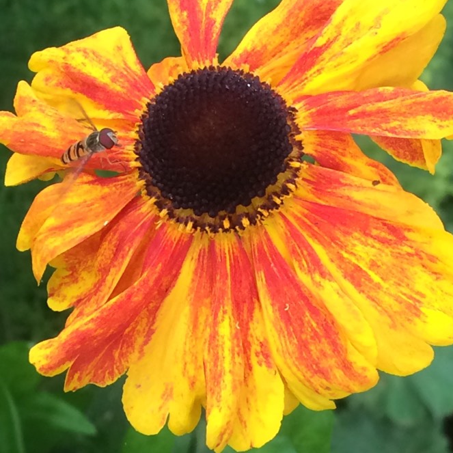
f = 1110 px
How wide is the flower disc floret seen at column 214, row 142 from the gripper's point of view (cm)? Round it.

About 2 cm, judging by the image.

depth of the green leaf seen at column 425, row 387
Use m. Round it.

About 0.22 m from the camera.

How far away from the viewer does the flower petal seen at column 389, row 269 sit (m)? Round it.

About 0.13 m.

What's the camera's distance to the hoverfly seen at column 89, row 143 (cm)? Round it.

Around 14 cm.

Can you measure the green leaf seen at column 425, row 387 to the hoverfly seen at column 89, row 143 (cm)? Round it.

Roughly 10 cm.

